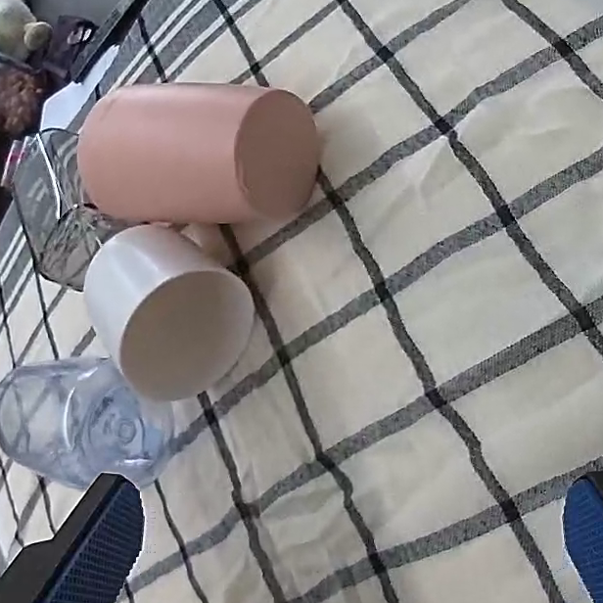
The white cup near 172,318 less wide than 0.2 m? Reply YES or NO.
YES

Can you estimate how far the pink cup near 172,150 is from the checked cloth near 590,230? Answer in m. Tell me briefly.
~0.171 m

